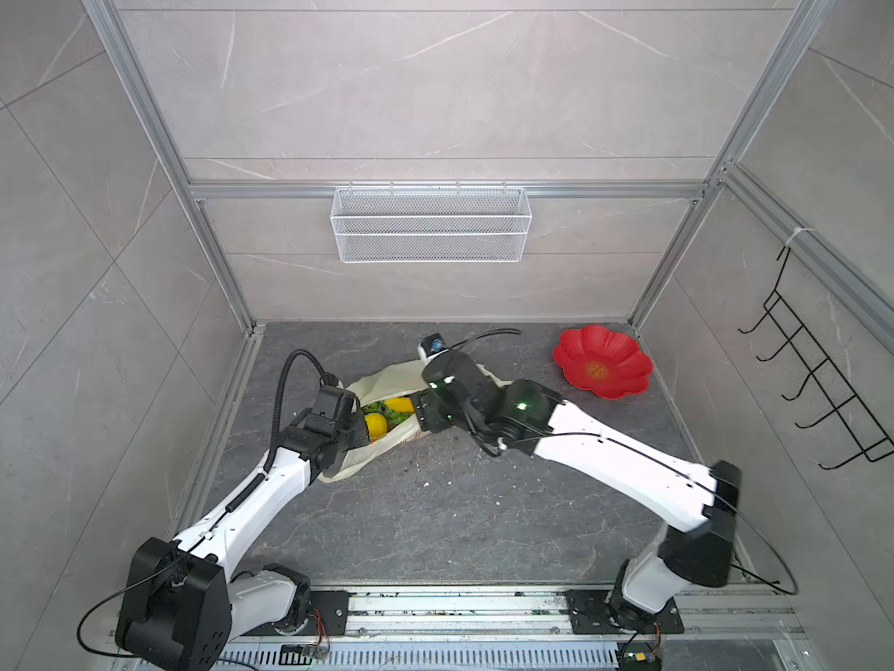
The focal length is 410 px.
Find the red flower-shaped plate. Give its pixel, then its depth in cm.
(598, 359), 114.5 cm
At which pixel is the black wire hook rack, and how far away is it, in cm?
(813, 361), 72.2 cm
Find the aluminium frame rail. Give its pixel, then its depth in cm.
(138, 84), 76.6 cm
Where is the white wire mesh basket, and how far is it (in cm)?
(365, 231), 95.5 cm
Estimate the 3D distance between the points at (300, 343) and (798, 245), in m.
1.134
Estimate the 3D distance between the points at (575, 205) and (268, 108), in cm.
71.3
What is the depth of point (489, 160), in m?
0.904
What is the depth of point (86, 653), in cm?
40.3
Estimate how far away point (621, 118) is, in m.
0.841
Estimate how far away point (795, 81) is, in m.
0.748
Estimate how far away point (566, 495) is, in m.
0.898
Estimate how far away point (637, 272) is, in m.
1.140
